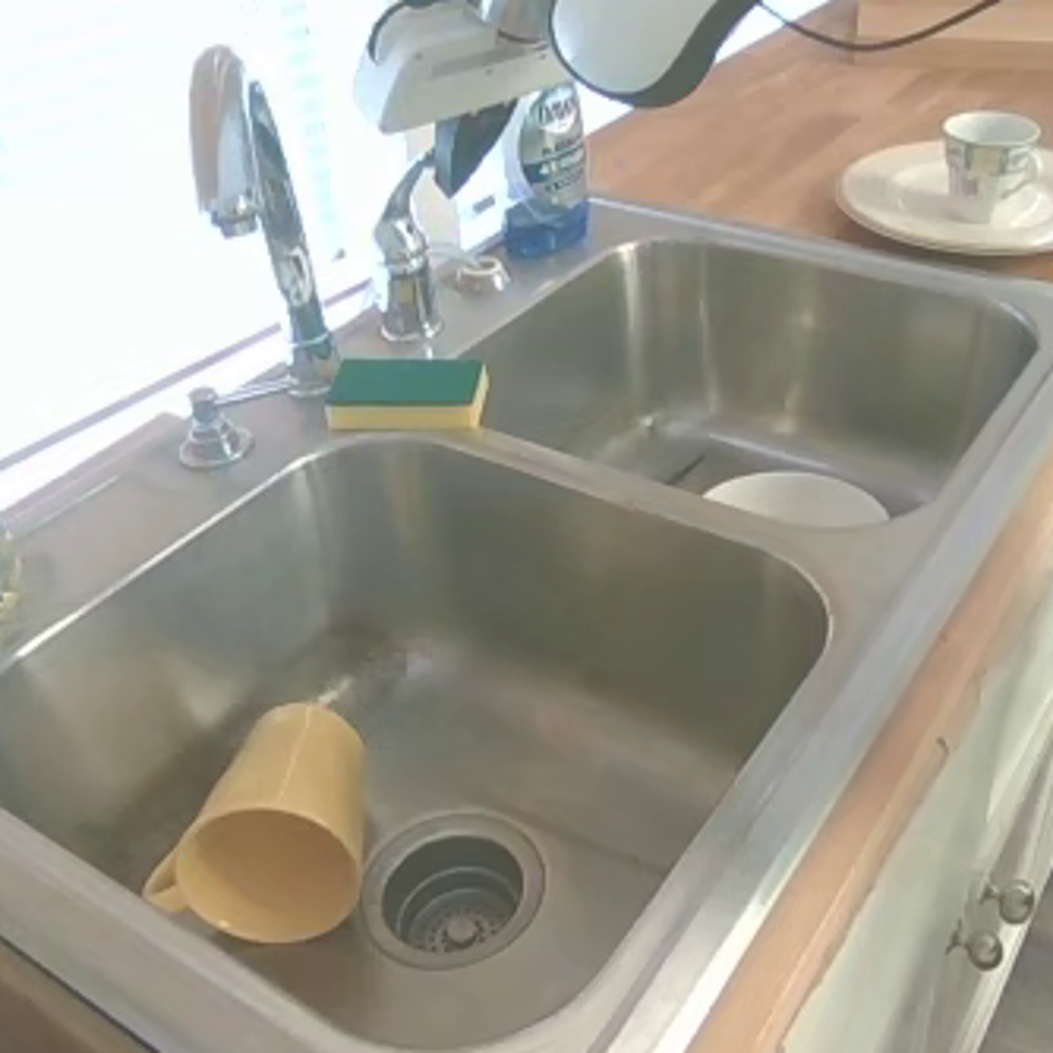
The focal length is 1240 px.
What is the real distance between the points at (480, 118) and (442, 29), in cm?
10.8
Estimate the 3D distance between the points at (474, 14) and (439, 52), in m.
0.031
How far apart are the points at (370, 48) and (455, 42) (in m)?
0.050
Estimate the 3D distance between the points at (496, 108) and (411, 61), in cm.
11.5
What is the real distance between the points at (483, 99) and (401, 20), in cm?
9.7
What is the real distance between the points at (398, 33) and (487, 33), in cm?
5.7
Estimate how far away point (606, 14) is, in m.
0.599
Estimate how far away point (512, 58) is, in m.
0.784
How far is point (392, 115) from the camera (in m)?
0.751
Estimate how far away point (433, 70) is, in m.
0.746
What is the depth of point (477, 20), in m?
0.737
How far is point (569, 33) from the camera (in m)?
0.616
